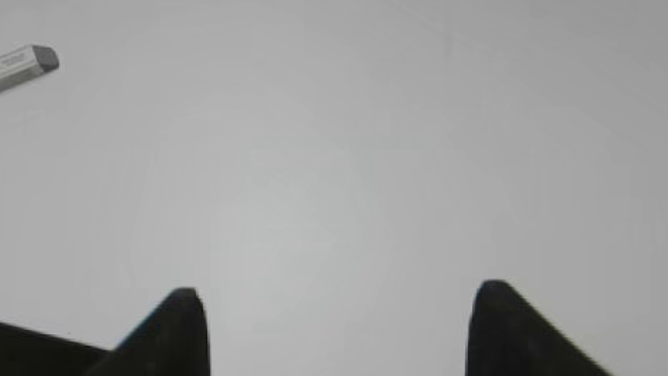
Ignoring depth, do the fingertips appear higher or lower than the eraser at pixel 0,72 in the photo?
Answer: lower
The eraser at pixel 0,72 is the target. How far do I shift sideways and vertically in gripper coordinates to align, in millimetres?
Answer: 192 mm to the left and 35 mm down
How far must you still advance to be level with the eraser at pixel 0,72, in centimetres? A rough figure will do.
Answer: 31 cm
